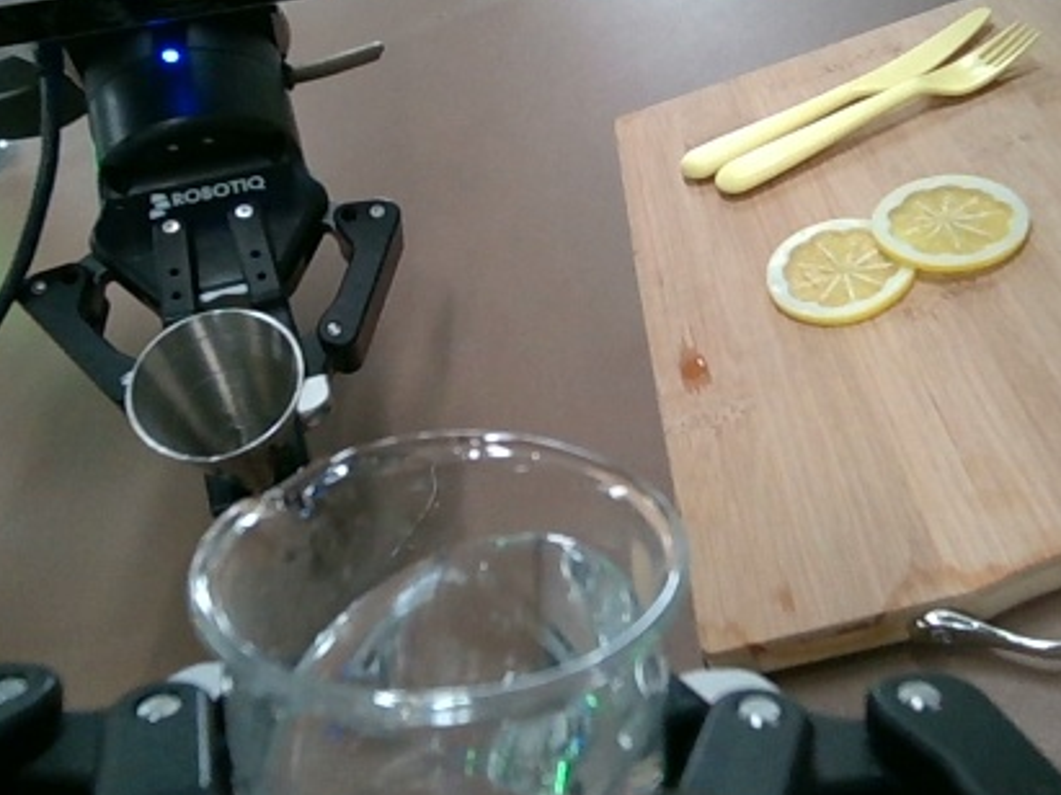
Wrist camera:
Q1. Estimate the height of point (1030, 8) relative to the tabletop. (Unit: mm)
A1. 18 mm

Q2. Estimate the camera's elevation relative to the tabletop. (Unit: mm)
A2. 283 mm

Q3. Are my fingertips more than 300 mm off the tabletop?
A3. nope

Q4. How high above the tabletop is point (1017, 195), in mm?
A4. 18 mm

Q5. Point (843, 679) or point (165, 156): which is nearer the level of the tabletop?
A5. point (843, 679)

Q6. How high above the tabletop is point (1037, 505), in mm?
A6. 18 mm

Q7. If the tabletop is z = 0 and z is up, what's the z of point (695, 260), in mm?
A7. 18 mm

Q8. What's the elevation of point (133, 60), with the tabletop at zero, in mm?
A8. 194 mm

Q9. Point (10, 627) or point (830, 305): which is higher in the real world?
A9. point (830, 305)

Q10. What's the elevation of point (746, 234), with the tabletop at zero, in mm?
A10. 19 mm

